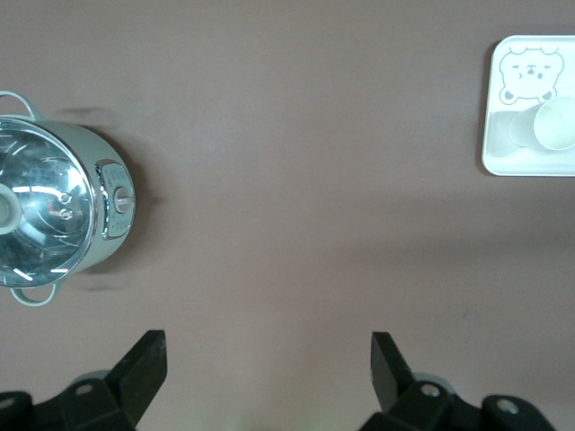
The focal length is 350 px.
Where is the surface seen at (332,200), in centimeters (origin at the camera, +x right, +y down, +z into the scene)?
(7.4, -3.3, 60.8)

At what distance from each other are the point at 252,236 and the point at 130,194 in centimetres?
21.2

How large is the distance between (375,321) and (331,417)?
21.5 cm

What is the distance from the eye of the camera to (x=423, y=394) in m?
0.103

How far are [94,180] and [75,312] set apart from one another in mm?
315

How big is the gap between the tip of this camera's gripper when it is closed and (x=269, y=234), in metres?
0.458

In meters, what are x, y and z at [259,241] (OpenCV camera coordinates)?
(-0.056, 0.039, 0.622)

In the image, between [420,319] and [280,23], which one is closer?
[280,23]

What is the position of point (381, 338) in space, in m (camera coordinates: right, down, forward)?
(0.037, 0.049, 0.143)

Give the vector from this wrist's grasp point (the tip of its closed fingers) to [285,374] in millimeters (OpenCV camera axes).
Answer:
(1, 235, 500)

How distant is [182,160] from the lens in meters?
0.603

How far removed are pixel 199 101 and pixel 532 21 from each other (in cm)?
55.3

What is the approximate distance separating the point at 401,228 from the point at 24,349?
750mm

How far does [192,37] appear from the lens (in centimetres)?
56.9

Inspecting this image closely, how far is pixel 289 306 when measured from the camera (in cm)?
64.1

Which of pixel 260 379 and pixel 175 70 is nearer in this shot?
pixel 175 70

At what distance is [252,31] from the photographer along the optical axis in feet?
1.856

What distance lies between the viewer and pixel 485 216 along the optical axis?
0.606 metres

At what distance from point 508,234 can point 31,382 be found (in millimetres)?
944

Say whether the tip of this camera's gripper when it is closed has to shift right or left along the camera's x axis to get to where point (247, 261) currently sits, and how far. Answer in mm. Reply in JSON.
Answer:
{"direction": "left", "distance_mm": 67}

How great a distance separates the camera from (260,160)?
59.9cm

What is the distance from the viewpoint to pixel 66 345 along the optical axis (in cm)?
66.6

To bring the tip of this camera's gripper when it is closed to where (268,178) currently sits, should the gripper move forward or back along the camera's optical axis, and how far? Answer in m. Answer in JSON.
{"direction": "forward", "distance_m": 0.440}

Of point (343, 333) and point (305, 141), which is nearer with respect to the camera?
point (305, 141)

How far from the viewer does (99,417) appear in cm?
8.7
